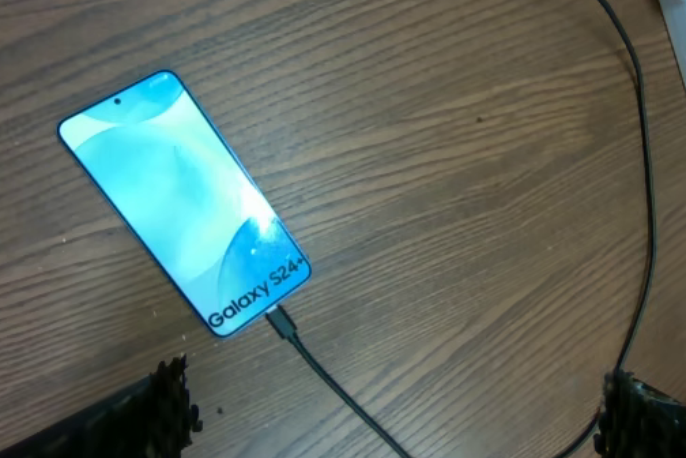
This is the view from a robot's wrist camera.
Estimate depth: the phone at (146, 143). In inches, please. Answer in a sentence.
The z-distance from the camera to the phone at (146, 143) is 10.4 in.
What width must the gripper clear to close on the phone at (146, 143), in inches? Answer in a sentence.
From the image, the width of the phone at (146, 143) is estimated at 3.0 in.
